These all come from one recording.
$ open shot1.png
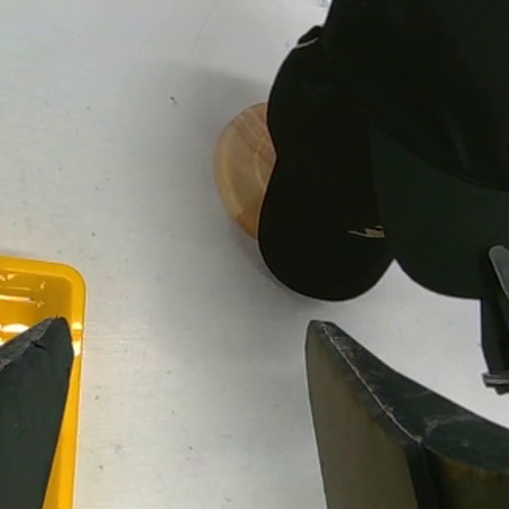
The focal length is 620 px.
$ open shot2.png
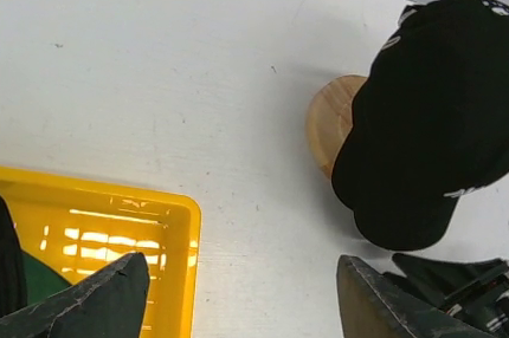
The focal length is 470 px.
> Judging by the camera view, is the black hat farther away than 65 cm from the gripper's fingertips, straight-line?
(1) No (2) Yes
(1)
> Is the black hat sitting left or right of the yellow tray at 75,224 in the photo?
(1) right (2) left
(1)
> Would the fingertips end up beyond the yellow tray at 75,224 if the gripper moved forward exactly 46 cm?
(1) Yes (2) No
(1)
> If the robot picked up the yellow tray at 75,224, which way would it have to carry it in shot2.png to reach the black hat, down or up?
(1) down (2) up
(2)
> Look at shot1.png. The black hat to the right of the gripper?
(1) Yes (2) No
(1)
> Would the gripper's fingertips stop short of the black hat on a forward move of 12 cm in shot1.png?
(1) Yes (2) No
(1)
